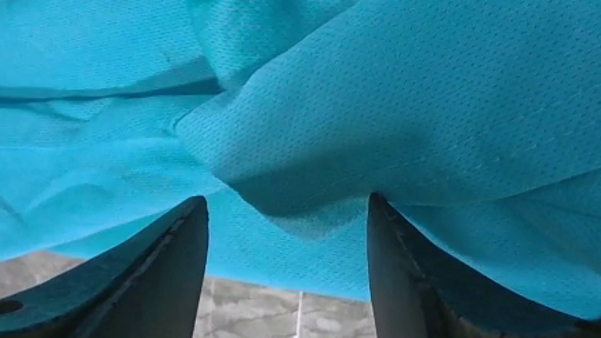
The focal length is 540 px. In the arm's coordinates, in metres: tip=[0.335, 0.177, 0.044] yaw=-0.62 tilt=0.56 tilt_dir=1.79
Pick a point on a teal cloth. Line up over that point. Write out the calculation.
Teal cloth: pixel (283, 18)
Spot straight below the gripper: (289, 206)
Error right in the picture ≈ -0.008 m
Error up in the picture ≈ 0.048 m
Picture right, in the arm's axes = (cos(yaw), sin(yaw)) = (cos(-0.62), sin(-0.62)) = (0.814, -0.581)
Picture up, in the arm's axes = (-sin(yaw), cos(yaw)) = (0.581, 0.814)
Move = error right × picture right + error up × picture up = -0.008 × (0.814, -0.581) + 0.048 × (0.581, 0.814) = (0.021, 0.044) m
Goal = tip + move = (0.335, 0.177) + (0.021, 0.044) = (0.356, 0.221) m
Length of the move = √(0.021² + 0.044²) = 0.049 m
Already lined up (within 0.02 m)? 0.049 ≥ 0.02, so no
